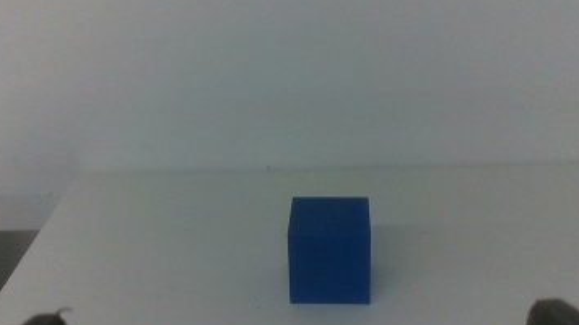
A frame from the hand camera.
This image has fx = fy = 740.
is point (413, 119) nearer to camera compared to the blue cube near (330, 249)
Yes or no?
No
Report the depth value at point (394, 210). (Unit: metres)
0.564 metres from the camera.
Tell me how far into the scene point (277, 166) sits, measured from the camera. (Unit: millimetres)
I'd estimate 636 millimetres.
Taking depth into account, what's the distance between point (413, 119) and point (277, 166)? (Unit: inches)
They're about 4.8 inches apart.
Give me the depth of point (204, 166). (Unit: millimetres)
Approximately 637 millimetres.
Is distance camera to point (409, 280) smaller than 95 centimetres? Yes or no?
Yes
